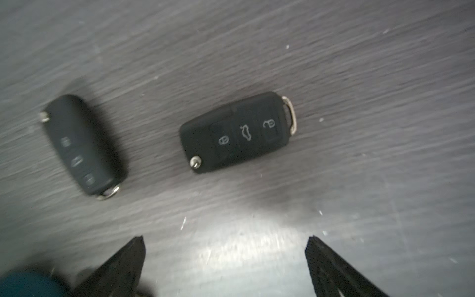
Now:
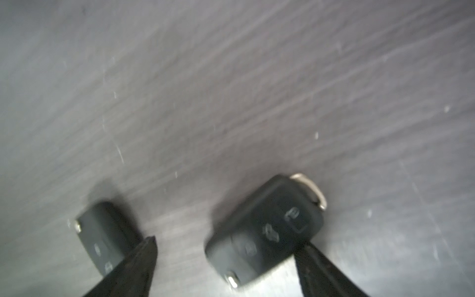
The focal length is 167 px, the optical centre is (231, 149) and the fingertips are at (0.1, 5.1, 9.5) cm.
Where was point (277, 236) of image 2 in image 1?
[250, 136]
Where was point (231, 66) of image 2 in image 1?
out of view
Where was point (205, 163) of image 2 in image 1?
[187, 68]
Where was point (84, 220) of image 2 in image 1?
[54, 109]
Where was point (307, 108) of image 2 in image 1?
[282, 20]
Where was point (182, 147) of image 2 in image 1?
[164, 50]
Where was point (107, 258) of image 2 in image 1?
[76, 150]
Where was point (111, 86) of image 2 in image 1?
out of view
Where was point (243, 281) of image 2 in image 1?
[205, 165]
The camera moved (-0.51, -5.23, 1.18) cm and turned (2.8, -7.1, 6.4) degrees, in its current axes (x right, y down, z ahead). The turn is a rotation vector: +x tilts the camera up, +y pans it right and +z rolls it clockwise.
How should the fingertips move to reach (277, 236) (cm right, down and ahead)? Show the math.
Same point in image 1: (250, 136)
Lens distortion: small
Corrected for the turn = (250, 136) rotated by (-2.8, 7.1, -6.4) degrees = (270, 141)
Shift in y = 141 − 236 = -95 px
Pixels from centre = 141 − 149 = -8 px
Depth = (focal length × move down − pixels from centre × move ahead) ÷ shift = (167 × (-5.23) − (-8) × 1.18) ÷ (-95) = (-873.41 − (-9.44)) ÷ (-95) = -863.97 ÷ (-95) = 9.1 cm
Right of the camera ≈ 2.5 cm
Down from the camera ≈ 4.4 cm
From the fingertips = (right, down, depth) − fingertips = (2.5, 4.4, 9.1) − (0.1, 5.1, 9.5) = (2.4, -0.7, -0.4) cm
Would closing now pinch that exact spot? maybe
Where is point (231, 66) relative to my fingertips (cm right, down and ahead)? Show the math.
Same point in image 1: out of view, so can't triangulate
Estimated depth ≈ 9.8 cm
Right of the camera ≈ 0.0 cm
Down from the camera ≈ -4.5 cm
From the fingertips = (right, down, depth) − fingertips = (0.0, -4.5, 9.8) − (0.1, 5.1, 9.5) = (-0.1, -9.6, 0.3) cm
Would closing now pinch that exact spot? no
